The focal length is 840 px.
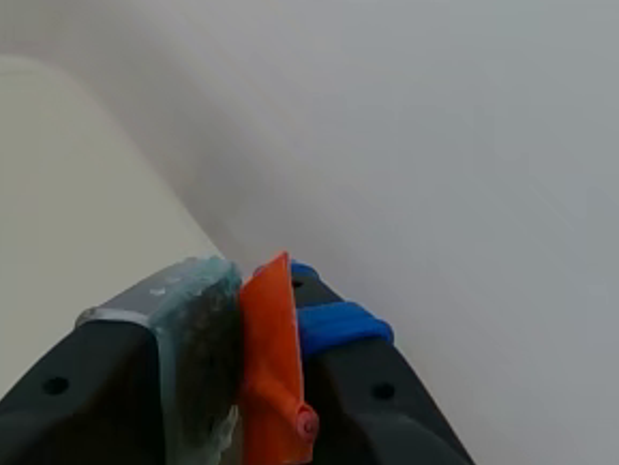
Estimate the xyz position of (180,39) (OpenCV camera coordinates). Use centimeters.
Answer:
(-11.4, -17.1, 75.7)

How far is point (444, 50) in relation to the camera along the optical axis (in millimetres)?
621

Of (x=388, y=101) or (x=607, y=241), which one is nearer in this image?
(x=607, y=241)

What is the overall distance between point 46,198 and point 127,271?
0.071 meters

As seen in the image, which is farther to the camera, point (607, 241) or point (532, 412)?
point (532, 412)

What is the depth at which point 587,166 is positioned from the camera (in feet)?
1.913

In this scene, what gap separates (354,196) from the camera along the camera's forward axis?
0.698m

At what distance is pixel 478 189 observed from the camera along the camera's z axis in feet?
2.077

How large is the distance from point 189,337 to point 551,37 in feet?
1.708

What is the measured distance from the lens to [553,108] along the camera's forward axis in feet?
1.927

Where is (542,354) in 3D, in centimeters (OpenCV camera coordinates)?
(17.9, 9.4, 63.5)

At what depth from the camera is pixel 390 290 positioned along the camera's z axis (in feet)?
2.295

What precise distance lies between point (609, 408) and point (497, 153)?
0.687ft

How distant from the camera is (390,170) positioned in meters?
0.671

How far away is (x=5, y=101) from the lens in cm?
58.8

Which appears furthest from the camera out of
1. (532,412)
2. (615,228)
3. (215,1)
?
(215,1)

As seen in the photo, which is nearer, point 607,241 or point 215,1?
point 607,241

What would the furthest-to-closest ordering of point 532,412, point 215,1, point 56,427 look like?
point 215,1, point 532,412, point 56,427

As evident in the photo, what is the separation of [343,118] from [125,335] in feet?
1.955

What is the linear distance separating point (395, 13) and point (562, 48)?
5.12 inches

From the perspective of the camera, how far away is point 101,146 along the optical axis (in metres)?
0.617

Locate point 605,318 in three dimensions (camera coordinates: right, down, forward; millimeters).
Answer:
(215, 63, 603)

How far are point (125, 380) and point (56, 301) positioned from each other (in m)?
0.433
